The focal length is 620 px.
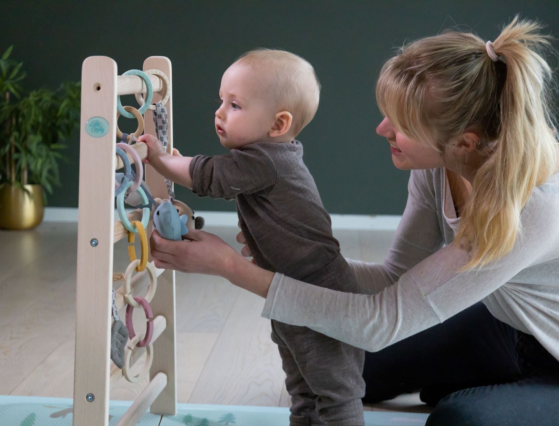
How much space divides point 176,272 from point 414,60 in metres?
1.86

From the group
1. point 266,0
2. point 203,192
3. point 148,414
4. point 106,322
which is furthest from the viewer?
point 266,0

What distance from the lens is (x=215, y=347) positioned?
206cm

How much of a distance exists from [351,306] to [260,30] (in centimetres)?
265

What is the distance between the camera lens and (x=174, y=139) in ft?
11.8

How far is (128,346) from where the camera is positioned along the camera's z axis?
3.98 feet

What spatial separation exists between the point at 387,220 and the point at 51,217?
79.3 inches

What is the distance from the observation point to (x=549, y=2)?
3.44 m

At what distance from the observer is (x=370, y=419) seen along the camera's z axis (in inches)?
63.3

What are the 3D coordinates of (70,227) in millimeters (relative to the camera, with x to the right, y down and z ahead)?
(-1207, 82, 3566)

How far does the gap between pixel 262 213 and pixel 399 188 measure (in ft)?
8.16

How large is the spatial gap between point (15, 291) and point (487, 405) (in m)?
1.92

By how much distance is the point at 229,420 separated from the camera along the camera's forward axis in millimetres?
1590

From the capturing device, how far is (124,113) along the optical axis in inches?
43.5

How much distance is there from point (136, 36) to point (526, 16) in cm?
220

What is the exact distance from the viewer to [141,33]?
354 centimetres

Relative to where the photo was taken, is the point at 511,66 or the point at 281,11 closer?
the point at 511,66

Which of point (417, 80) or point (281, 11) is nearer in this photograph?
point (417, 80)

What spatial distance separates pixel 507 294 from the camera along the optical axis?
1.29m

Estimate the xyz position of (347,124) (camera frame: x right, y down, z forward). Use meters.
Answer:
(0.40, -0.52, 3.59)

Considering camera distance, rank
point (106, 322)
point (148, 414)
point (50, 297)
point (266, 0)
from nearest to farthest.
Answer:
point (106, 322) → point (148, 414) → point (50, 297) → point (266, 0)

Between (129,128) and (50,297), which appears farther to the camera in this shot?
(129,128)

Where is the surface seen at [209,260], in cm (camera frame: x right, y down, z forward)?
(-13, 9, 118)
